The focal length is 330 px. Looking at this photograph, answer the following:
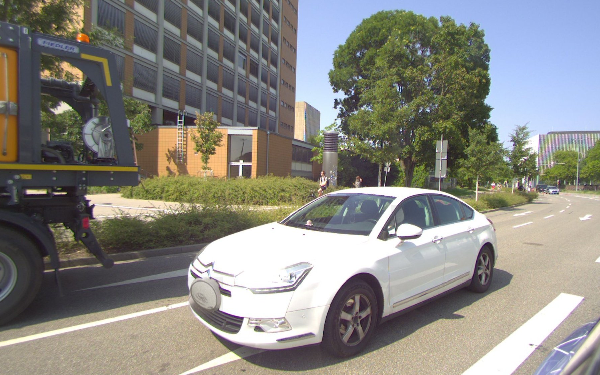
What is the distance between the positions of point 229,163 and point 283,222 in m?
22.8

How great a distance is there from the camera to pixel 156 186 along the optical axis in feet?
62.5

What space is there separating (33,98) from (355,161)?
4141 centimetres

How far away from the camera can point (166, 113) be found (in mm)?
33388

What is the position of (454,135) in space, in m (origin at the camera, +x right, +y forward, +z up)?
(13.80, 29.54, 4.50)

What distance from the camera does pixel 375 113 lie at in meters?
13.6

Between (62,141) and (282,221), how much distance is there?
4049 mm

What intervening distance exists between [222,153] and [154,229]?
18917 millimetres

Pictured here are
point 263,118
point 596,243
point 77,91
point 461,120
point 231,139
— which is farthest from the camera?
point 263,118

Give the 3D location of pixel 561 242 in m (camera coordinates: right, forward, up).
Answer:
(6.95, 8.86, -1.42)

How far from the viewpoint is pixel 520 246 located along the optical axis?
8219mm

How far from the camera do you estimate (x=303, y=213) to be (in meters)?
4.51

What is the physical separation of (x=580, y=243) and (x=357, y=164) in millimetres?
36580

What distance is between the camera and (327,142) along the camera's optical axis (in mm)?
20175

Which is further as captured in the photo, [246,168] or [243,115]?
[243,115]

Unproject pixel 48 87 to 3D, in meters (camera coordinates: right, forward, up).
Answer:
(-4.06, 5.30, 1.56)

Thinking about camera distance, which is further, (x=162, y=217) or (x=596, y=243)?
(x=596, y=243)

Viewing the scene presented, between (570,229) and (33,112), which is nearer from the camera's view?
(33,112)

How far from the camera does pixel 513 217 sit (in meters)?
15.9

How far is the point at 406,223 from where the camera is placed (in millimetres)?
4081

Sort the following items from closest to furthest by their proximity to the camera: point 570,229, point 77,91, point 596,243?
point 77,91 → point 596,243 → point 570,229

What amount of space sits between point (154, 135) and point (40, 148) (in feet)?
77.8

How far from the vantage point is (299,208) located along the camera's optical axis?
4545mm
